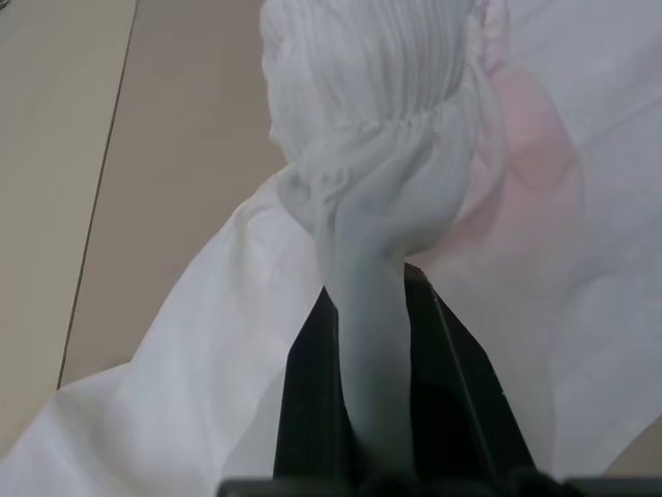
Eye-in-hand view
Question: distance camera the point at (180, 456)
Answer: The point at (180, 456) sits about 0.178 m away.

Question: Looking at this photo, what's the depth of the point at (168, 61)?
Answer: Approximately 0.281 m.

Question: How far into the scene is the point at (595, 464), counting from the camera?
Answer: I'd estimate 0.130 m.

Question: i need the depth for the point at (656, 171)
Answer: 0.152 m from the camera.

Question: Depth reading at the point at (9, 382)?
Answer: I'd estimate 0.227 m.

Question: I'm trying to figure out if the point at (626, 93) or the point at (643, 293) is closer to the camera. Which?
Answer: The point at (643, 293).

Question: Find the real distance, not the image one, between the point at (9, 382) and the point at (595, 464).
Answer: It's about 0.285 m.

